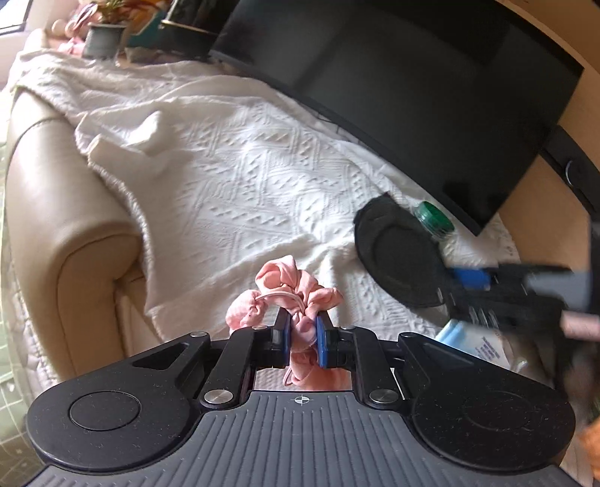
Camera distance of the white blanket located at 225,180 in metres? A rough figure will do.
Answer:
0.32 metres
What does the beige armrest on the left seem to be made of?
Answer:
It seems to be made of smooth leather or imitation leather.
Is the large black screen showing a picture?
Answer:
No, the screen is dark and blank.
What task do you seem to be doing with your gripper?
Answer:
Picking up a pink scrunchie
